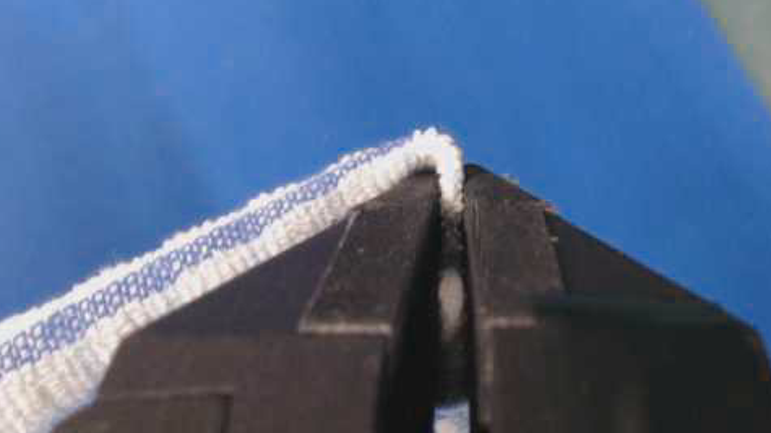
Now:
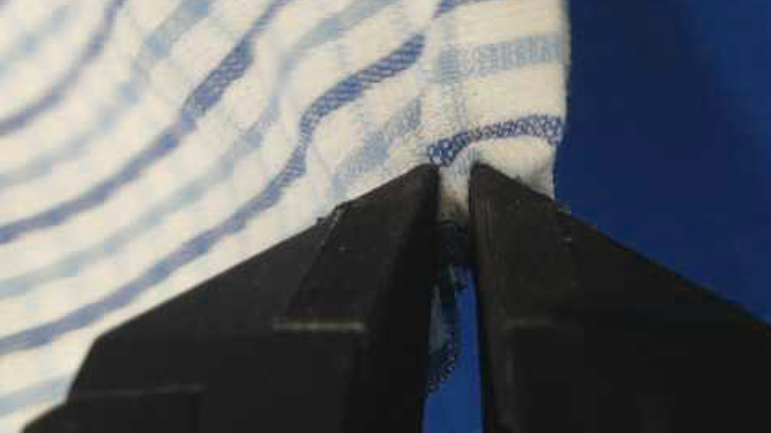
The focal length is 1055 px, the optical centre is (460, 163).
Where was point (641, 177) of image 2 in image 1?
hidden
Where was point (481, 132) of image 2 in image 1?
hidden
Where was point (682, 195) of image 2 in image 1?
hidden
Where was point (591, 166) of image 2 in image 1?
hidden
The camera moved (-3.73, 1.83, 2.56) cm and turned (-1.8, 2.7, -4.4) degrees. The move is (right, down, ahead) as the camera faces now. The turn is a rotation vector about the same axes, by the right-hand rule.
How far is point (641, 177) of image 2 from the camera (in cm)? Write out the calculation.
Same point in image 1: hidden, so can't triangulate
Estimated depth ~ 30.3 cm
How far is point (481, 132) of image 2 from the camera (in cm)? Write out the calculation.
Same point in image 1: hidden, so can't triangulate
Estimated depth ~ 17.2 cm
